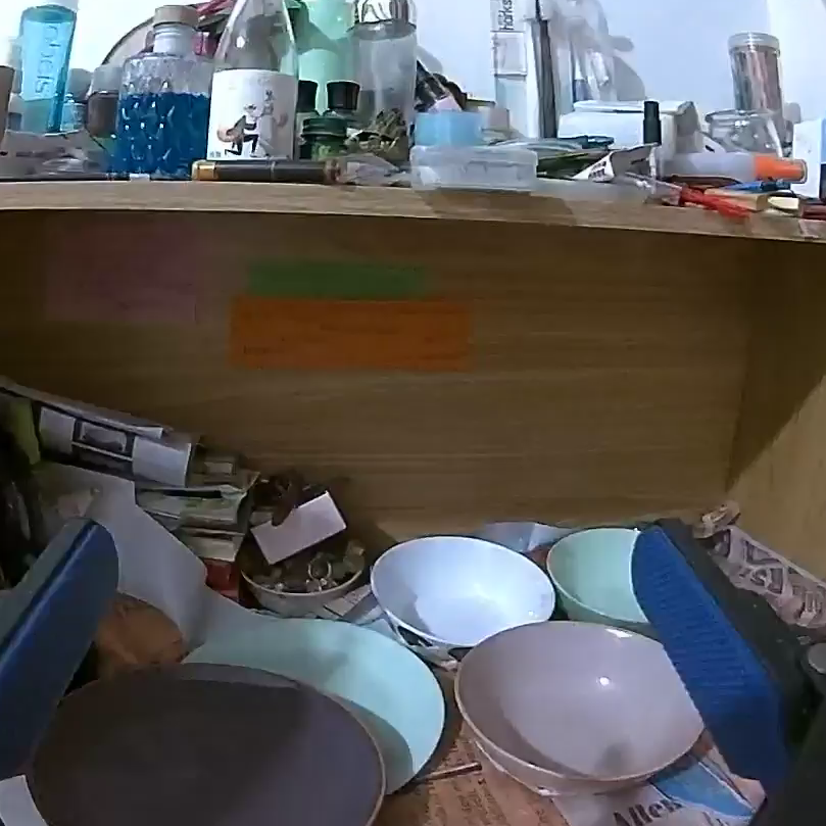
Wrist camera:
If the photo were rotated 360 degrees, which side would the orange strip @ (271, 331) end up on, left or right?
left

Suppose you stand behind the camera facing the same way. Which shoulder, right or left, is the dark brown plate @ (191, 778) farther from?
right

